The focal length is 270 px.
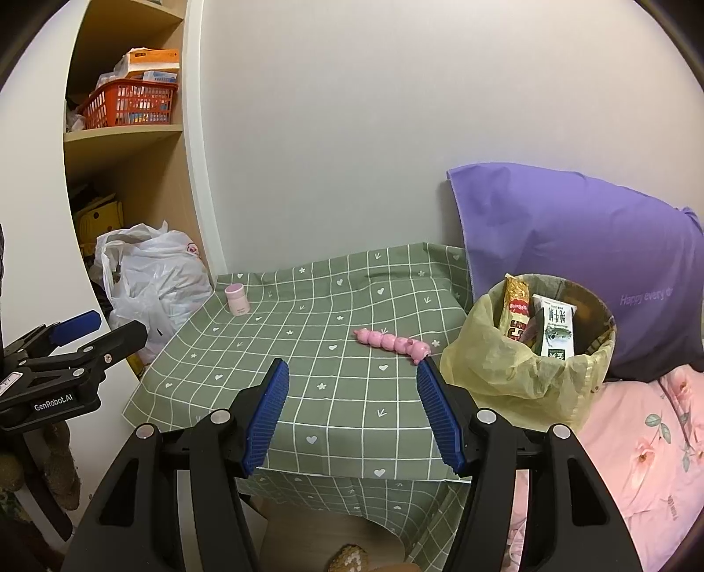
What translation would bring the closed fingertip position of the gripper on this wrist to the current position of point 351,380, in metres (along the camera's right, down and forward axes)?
(-0.003, 0.097, 0.286)

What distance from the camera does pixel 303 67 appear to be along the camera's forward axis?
43.9 cm

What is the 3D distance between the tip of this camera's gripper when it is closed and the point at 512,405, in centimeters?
25.6

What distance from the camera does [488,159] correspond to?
49.6 cm

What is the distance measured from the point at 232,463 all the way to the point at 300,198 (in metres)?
0.61

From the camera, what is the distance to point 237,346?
513 mm

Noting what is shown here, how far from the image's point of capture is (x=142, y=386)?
14.75 inches

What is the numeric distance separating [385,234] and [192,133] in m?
0.55

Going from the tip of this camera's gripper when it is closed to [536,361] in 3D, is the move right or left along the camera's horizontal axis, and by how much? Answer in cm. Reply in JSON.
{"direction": "right", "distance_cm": 19.7}

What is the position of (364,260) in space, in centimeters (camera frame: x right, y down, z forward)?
(2.6, -7.9, 61.2)

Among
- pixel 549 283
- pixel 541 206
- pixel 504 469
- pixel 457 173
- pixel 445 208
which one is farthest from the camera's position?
pixel 445 208

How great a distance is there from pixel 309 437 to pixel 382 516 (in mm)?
334

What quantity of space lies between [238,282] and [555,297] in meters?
0.72

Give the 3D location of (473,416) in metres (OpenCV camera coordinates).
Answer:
(0.039, 0.039, 0.075)

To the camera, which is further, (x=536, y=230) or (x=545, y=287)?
(x=536, y=230)

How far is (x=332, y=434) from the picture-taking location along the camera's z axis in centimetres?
33.3

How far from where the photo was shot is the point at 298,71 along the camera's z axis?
0.45 m

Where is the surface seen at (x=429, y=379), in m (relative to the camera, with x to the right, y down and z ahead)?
(0.031, 0.034, 0.103)

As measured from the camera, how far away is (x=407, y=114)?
47.7 cm

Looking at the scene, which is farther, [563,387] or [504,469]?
[563,387]

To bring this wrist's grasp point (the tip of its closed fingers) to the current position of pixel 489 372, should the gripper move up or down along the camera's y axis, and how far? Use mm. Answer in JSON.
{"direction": "down", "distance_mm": 50}

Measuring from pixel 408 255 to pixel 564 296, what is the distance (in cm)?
34.3

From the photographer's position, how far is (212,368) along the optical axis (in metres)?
0.45

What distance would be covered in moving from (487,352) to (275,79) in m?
0.67

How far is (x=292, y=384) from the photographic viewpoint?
0.42m

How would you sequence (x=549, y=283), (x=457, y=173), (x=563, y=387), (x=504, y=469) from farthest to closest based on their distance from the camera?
(x=457, y=173)
(x=549, y=283)
(x=563, y=387)
(x=504, y=469)
